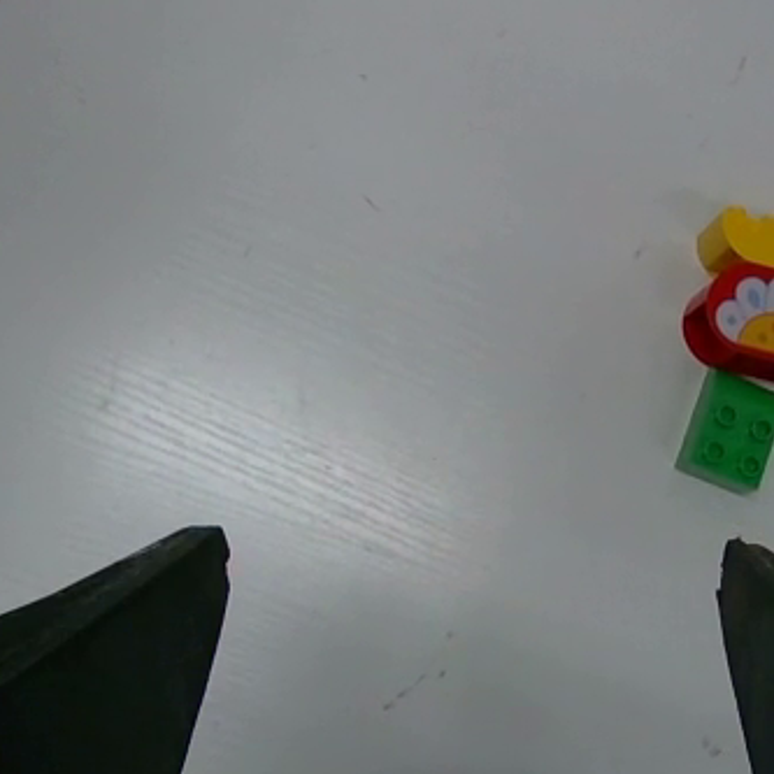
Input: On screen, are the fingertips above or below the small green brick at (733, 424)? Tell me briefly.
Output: In the image, the fingertips are below the small green brick at (733, 424).
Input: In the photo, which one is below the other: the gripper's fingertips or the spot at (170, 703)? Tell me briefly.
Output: The spot at (170, 703) appears below the gripper's fingertips in the photo.
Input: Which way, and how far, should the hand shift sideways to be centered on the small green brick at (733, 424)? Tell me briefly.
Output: About 3.8 inches right.
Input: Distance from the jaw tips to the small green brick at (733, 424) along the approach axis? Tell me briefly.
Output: Close to 6.5 inches.
